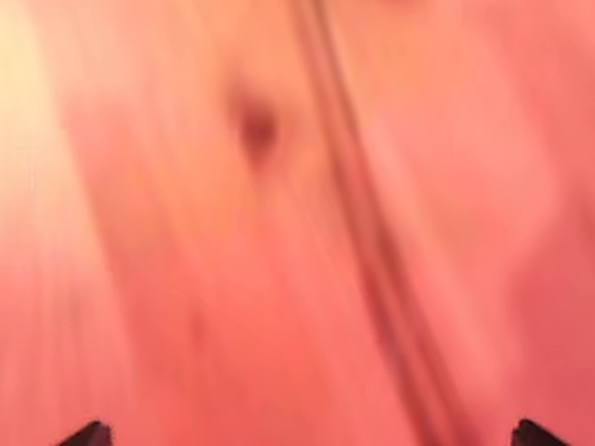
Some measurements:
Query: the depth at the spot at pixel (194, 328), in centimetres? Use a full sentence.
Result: In this image, the depth of the spot at pixel (194, 328) is roughly 26 centimetres.
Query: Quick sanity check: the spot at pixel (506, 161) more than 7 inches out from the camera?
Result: yep
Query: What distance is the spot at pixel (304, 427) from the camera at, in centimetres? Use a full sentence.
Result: In this image, the depth of the spot at pixel (304, 427) is roughly 25 centimetres.
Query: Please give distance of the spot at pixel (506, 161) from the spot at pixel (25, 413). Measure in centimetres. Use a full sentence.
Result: The vector from the spot at pixel (506, 161) to the spot at pixel (25, 413) has a length of 16 centimetres.
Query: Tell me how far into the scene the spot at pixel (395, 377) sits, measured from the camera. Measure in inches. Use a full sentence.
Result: Relative to the camera, the spot at pixel (395, 377) sits at a depth of 10 inches.
